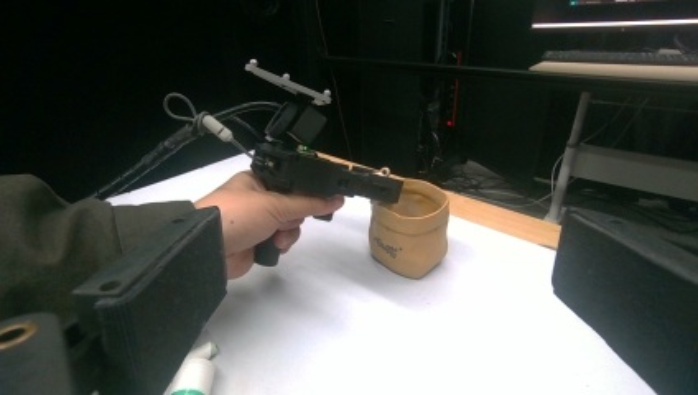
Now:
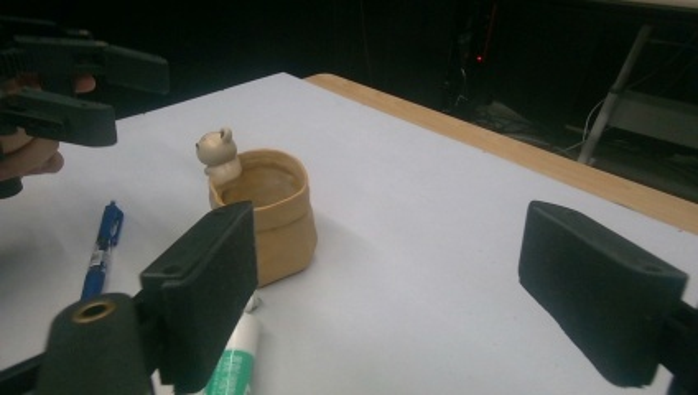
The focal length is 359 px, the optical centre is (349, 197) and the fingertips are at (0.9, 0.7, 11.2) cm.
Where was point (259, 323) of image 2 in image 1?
[215, 368]
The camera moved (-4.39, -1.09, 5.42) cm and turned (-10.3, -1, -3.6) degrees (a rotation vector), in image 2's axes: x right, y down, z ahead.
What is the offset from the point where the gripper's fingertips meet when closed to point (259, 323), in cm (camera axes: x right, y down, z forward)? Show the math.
Same point in image 1: (215, 368)
Lens distortion: small
Corrected for the turn = (215, 368) rotated by (10.3, 1, 3.6) degrees = (222, 286)
Shift in x = 222 − 259 = -37 px
Pixels from centre = 222 − 349 = -127 px
Depth = (focal length × move right − pixels from centre × move ahead) / shift = (359 × (-4.39) − (-127) × 5.42) / (-37) = (-1576.01 − (-688.34)) / (-37) = -887.67 / (-37) = 24.0 cm
Right of the camera = (x − centre x) × depth / focal length = (259 − 349) × 24.0 / 359 = -6.0 cm
Down from the camera = (y − centre y) × depth / focal length = (323 − 197) × 24.0 / 359 = 8.4 cm
From the fingertips = (right, down, depth) − fingertips = (-6.0, 8.4, 24.0) − (0.9, 0.7, 11.2) = (-6.9, 7.7, 12.8) cm
Would closing now pinch that exact spot? no
